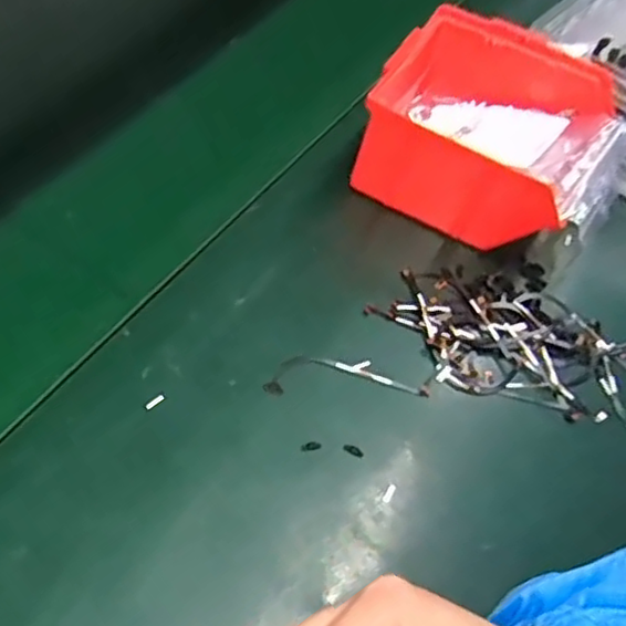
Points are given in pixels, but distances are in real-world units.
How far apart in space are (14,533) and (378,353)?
0.22 meters

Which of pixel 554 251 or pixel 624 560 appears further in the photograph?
pixel 554 251

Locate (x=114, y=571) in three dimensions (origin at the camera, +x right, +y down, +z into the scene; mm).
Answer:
(-91, 119, 306)

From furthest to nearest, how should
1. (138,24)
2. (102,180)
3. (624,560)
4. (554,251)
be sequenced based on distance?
(138,24), (554,251), (102,180), (624,560)

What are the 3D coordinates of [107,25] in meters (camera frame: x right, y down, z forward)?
(-0.168, -0.225, 0.600)

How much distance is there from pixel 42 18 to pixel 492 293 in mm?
405

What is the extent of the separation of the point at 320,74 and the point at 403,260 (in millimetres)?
135

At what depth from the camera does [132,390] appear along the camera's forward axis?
36.5cm

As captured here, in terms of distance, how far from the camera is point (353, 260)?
0.46m

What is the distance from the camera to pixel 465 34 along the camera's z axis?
1.678ft

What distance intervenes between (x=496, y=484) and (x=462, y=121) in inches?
10.06

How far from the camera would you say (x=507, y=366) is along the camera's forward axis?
1.403ft

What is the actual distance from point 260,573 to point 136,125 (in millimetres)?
285

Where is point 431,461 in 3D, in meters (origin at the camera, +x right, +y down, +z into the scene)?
(0.060, 0.079, 0.375)

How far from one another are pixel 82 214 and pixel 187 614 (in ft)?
0.82

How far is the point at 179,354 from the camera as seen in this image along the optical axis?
38.4cm

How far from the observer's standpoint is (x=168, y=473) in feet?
1.11

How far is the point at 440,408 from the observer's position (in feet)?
1.31

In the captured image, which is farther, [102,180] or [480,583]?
[102,180]

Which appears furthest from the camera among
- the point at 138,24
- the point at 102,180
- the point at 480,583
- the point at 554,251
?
the point at 138,24

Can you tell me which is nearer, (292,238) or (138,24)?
(292,238)

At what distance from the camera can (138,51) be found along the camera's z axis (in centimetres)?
61.3

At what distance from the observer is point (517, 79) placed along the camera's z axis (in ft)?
1.71
